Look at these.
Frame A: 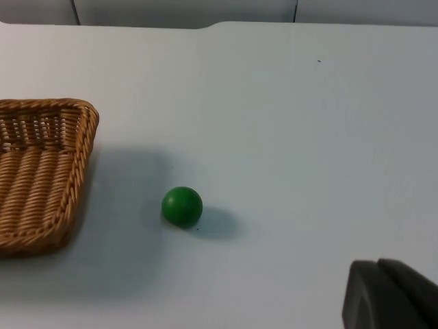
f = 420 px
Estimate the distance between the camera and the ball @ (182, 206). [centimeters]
43.1 centimeters
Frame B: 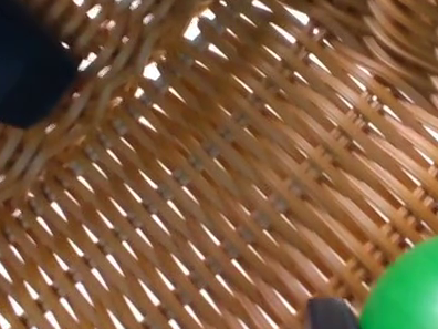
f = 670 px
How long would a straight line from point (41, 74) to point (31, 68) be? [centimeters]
0.5 centimeters
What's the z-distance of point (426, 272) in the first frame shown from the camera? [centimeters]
42.4 centimeters
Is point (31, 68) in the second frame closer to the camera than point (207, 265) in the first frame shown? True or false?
true
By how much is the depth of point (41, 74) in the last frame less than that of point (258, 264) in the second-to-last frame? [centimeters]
26.4 centimeters
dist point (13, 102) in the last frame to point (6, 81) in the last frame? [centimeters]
0.8 centimeters
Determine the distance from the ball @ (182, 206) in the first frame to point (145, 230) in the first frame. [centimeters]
5.6 centimeters
